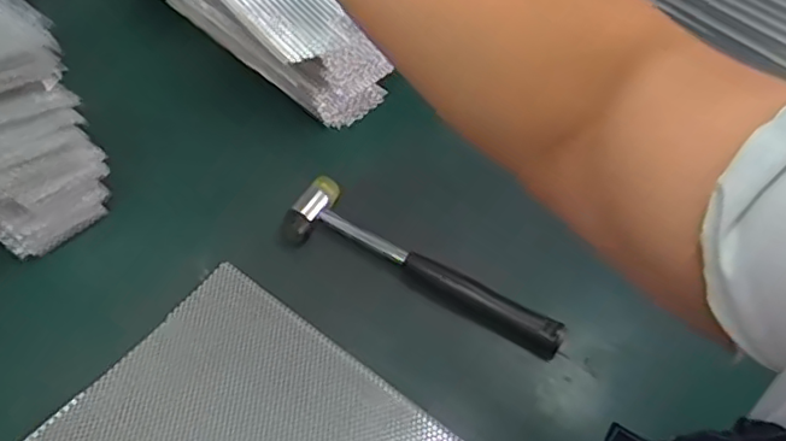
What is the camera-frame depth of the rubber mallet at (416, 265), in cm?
54.7
